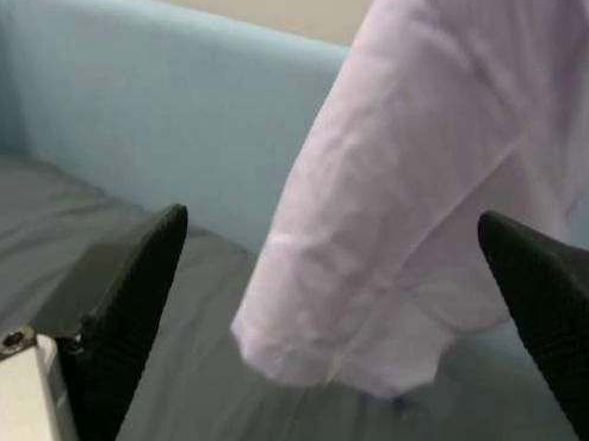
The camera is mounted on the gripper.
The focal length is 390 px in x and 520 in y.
Prompt: Is it the case that the spot at column 249, row 407 is closer to the camera than the spot at column 136, row 143? (yes/no)
Response: yes

Prompt: The spot at column 196, row 398 vs the spot at column 59, row 106: is the first one farther from the camera? (yes/no)
Response: no

Prompt: Determine whether the spot at column 266, row 4 is positioned at a distance of less than 60 centimetres from the camera. (yes/no)
Response: no

